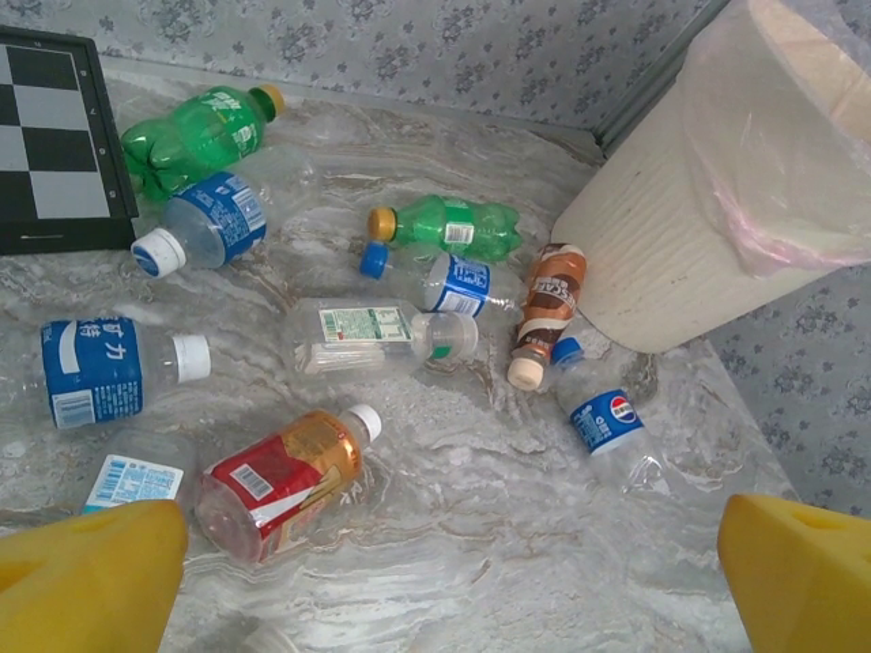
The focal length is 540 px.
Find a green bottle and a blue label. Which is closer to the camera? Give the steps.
Green bottle: pixel (464, 227), depth ~ 51.3 cm
Blue label: pixel (91, 366), depth ~ 29.9 cm
Comparison: 29.9 < 51.3
Closer: blue label
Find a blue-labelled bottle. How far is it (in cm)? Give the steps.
Location: (623, 452)
Opposite edges: (564, 337), (639, 487)
Apparent span = sqrt((639 - 564)**2 + (487 - 337)**2) = 168 px
True span ~ 16.0 cm
Distance from the camera = focal length * true span / apparent span = 540 * 16.0 / 168 = 51.4 cm
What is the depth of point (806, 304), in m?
0.699
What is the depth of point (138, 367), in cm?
31.4
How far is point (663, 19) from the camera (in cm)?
72.8
